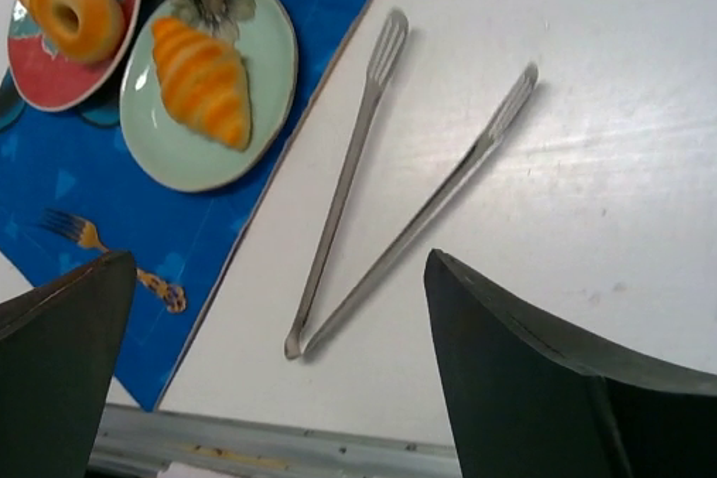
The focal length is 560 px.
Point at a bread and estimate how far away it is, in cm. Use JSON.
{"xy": [202, 75], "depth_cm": 45.8}
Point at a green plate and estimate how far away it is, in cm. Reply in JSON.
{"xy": [231, 6], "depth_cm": 50.0}
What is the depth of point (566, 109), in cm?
36.5
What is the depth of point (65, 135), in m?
0.601
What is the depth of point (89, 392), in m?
0.122
